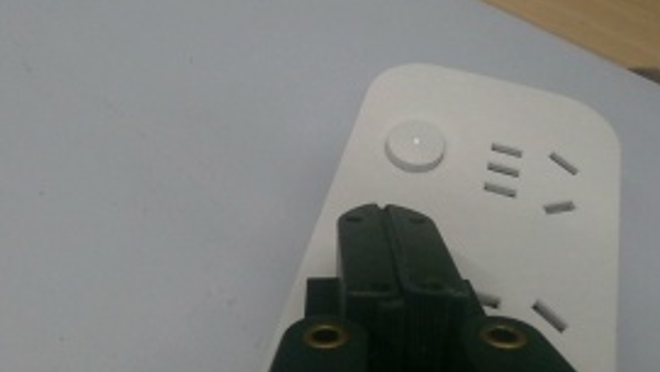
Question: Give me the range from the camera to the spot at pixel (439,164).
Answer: About 0.130 meters.

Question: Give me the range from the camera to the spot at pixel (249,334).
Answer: About 0.136 meters.

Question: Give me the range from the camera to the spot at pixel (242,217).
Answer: About 0.157 meters.

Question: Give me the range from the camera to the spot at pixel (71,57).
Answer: About 0.193 meters.

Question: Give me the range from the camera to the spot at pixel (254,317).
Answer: About 0.139 meters.

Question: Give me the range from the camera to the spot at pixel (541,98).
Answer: About 0.146 meters.

